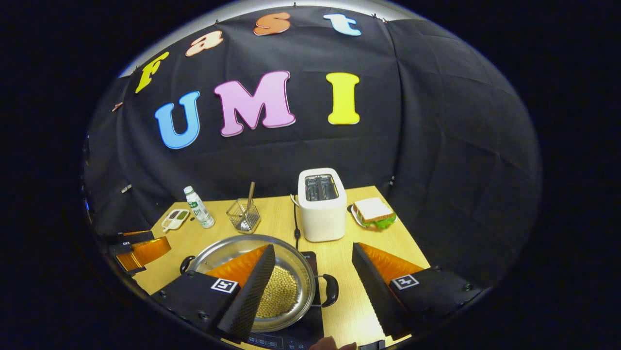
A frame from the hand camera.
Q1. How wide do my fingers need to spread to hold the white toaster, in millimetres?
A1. 120

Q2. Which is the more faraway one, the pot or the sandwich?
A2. sandwich

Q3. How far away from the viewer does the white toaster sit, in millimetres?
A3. 419

